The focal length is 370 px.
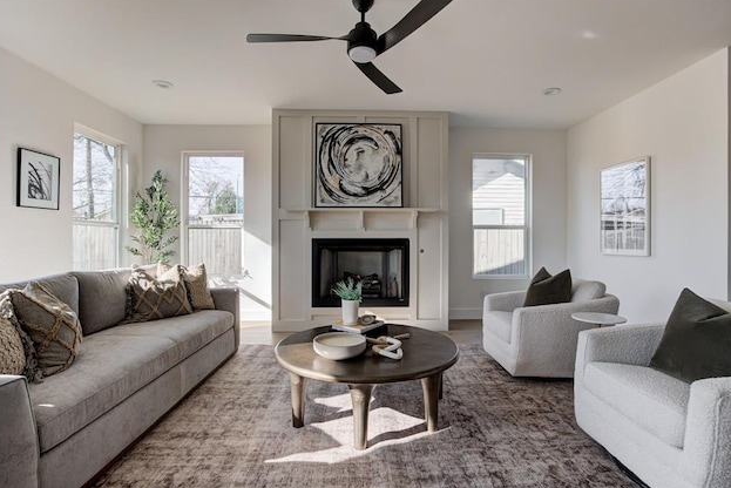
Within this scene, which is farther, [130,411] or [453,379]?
[453,379]

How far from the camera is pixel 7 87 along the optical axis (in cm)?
305

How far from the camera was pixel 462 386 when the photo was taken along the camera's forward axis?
8.95 feet

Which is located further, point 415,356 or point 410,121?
point 410,121

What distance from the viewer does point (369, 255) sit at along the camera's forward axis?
15.2 feet

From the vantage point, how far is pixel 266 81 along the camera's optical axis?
11.8 ft

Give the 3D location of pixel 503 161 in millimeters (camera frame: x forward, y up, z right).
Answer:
(5211, 1153, 1931)

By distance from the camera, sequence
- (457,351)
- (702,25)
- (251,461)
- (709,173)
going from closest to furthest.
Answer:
(251,461) < (457,351) < (702,25) < (709,173)

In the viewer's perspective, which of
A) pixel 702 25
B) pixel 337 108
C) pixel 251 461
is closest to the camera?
pixel 251 461

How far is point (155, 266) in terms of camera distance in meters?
3.42

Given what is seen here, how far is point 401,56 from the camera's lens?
3083mm

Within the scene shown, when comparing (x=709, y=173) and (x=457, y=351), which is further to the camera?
(x=709, y=173)

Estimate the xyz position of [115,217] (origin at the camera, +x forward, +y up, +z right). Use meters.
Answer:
(4.73, 0.33, -3.16)

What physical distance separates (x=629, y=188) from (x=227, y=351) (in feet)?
14.3

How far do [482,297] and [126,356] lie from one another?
13.8ft

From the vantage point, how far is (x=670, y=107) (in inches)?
137

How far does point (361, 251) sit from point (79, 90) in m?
3.44

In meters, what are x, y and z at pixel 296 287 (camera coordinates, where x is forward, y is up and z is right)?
(4.43, -0.52, -0.82)

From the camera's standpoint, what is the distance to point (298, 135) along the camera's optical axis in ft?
14.4

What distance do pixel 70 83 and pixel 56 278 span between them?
2.45 meters

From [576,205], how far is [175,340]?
491 centimetres

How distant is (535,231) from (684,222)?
6.26 feet

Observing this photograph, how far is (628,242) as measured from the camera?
4.00 meters
